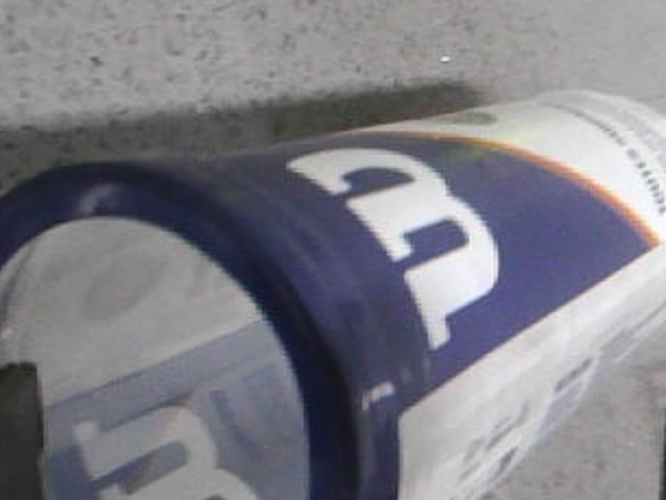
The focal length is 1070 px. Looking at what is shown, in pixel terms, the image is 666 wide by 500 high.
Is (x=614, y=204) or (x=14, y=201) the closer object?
(x=14, y=201)

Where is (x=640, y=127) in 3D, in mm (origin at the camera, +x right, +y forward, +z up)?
(77, 265, 30)

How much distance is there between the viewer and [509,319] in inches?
6.53

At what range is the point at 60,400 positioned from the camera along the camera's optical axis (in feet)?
0.552

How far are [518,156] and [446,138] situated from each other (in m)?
0.016

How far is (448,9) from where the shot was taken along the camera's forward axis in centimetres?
33.5

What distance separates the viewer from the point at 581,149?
22.7cm

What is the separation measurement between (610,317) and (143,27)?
0.360 feet

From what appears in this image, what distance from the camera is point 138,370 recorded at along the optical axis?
17.2 centimetres

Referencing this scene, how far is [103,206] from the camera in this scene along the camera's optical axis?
0.136 meters

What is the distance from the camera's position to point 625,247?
0.707ft

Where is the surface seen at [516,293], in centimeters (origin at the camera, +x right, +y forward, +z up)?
(2.9, 17.0, -0.7)

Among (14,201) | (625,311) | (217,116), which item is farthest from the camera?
(217,116)

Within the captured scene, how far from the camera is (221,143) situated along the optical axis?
23.4 centimetres

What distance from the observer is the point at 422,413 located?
138 mm

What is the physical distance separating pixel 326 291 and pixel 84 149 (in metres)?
0.087

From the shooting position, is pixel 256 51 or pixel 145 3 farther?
pixel 256 51

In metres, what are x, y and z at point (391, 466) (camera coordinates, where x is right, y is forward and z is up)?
(0.007, 0.131, -0.026)

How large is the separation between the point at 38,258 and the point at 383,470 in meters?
0.060

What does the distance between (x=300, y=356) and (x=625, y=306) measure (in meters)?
0.107

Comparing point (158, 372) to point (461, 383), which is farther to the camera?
point (158, 372)

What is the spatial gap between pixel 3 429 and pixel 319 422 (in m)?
0.036

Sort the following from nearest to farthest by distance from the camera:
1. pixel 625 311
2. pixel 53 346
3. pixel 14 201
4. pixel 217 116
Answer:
pixel 14 201, pixel 53 346, pixel 625 311, pixel 217 116
